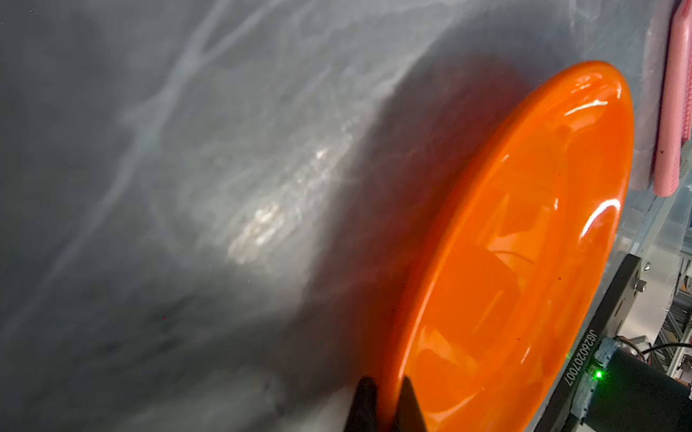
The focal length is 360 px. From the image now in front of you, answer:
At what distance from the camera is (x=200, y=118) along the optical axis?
0.059 m

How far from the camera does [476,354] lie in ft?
0.447

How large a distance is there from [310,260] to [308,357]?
2.5cm

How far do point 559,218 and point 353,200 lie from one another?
107mm

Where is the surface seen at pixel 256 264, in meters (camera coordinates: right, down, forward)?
(-0.017, 0.009, 0.074)

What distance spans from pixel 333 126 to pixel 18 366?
0.059 meters

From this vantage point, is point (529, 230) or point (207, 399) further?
point (529, 230)

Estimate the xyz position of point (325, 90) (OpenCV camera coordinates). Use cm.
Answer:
(-0.4, -2.3, 6.9)

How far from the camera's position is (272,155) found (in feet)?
0.222

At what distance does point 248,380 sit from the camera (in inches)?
3.22

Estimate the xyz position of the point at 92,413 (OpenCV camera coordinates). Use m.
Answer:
(-0.040, 0.029, 0.065)

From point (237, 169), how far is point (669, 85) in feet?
0.879

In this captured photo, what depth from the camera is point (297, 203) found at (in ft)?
0.244

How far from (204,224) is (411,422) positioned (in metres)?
0.055

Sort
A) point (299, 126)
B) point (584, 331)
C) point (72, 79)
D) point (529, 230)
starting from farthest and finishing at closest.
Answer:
point (584, 331) → point (529, 230) → point (299, 126) → point (72, 79)

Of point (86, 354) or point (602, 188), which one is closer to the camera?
point (86, 354)

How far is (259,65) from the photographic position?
2.40 inches

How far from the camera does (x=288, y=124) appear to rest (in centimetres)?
6.7

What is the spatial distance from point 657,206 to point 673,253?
23.8 centimetres

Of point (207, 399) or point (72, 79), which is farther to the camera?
point (207, 399)

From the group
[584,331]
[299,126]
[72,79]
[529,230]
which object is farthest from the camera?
[584,331]

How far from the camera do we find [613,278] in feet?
0.918

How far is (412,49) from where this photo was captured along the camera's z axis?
7.8cm
